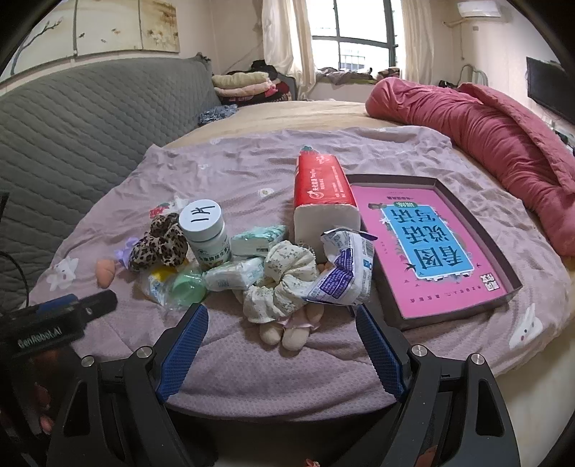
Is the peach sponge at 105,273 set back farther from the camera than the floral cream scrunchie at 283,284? yes
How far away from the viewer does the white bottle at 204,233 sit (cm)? Its depth is about 22.1 cm.
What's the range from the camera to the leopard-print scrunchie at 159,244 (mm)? It's 243 mm away.
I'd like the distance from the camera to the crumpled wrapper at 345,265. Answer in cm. 20.2 cm, roughly.
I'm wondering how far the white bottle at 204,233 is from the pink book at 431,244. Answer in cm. Around 31.5 cm.
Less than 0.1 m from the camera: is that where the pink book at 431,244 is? no
